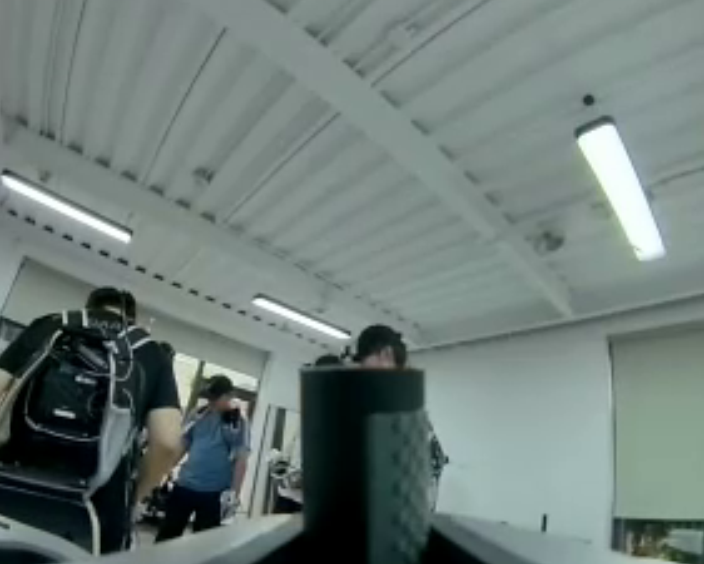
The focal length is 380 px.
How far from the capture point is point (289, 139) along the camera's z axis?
2.330 metres

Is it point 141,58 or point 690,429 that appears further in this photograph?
point 690,429

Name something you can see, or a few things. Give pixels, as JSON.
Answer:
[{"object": "handle", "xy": [372, 429]}]

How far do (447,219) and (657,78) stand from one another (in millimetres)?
1624

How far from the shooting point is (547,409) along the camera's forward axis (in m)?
3.296

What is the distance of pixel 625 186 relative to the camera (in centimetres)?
166.7

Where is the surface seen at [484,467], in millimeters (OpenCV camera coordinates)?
(1366, 1894, 3471)

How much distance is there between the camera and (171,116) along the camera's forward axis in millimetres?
2279

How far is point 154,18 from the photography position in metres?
1.677

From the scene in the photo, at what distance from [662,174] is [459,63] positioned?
4.718 ft

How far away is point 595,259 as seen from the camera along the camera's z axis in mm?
2776

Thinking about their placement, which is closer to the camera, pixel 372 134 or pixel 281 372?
pixel 372 134

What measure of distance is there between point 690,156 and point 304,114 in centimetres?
228.0

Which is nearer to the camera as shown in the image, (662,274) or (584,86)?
(584,86)

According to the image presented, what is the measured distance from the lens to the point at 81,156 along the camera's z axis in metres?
2.643

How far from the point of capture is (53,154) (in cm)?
252.5

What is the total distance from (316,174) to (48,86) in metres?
1.942

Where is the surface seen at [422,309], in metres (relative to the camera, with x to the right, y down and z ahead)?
(0.790, 0.306, 4.209)
